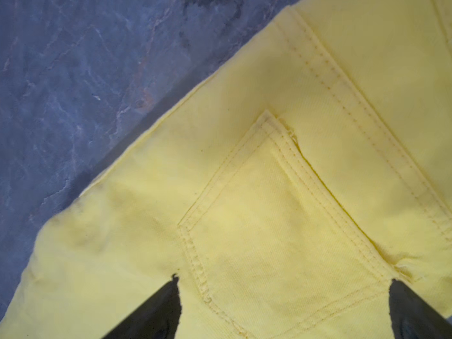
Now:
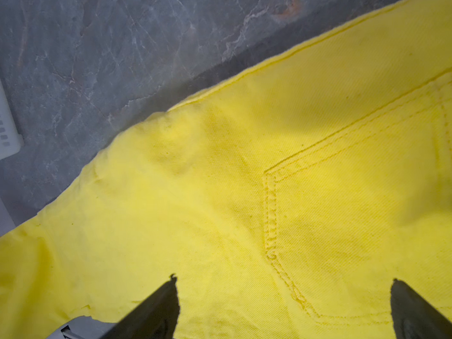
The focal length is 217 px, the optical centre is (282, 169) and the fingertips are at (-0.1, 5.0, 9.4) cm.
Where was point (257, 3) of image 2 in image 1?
[122, 102]
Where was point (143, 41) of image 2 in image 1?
[42, 146]
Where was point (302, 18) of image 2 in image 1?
[156, 106]
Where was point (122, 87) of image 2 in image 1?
[35, 188]
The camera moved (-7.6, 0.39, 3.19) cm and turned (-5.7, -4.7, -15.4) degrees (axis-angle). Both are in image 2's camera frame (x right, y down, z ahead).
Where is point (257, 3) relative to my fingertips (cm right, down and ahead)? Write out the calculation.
Match in image 1: (122, 102)
Lens distortion: small
With the camera's turn undone = (122, 102) rotated by (5.7, 4.7, 15.4) degrees = (167, 44)
Parallax in x = 167 − 257 = -90 px
Pixels from centre = 167 − 282 = -115 px
Depth = (focal length × move right − pixels from centre × move ahead) ÷ parallax = (217 × (-7.6) − (-115) × 3.19) ÷ (-90) = (-1649.2 − (-366.85)) ÷ (-90) = -1282.35 ÷ (-90) = 14.2 cm
Right of the camera ≈ -1.7 cm
Down from the camera ≈ -10.2 cm
From the fingertips = (right, down, depth) − fingertips = (-1.7, -10.2, 14.2) − (-0.1, 5.0, 9.4) = (-1.6, -15.2, 4.8) cm
Between the fingers? no
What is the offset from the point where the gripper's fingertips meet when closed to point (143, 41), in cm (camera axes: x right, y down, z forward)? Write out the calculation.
Match in image 1: (42, 146)
Lens distortion: small
With the camera's turn undone = (42, 146) rotated by (5.7, 4.7, 15.4) degrees = (88, 69)
Parallax in x = 88 − 143 = -55 px
Pixels from centre = 88 − 282 = -194 px
Depth = (focal length × move right − pixels from centre × move ahead) ÷ parallax = (217 × (-7.6) − (-194) × 3.19) ÷ (-55) = (-1649.2 − (-618.86)) ÷ (-55) = -1030.34 ÷ (-55) = 18.7 cm
Right of the camera ≈ -12.1 cm
Down from the camera ≈ -10.4 cm
From the fingertips = (right, down, depth) − fingertips = (-12.1, -10.4, 18.7) − (-0.1, 5.0, 9.4) = (-12.0, -15.4, 9.3) cm
Between the fingers? no
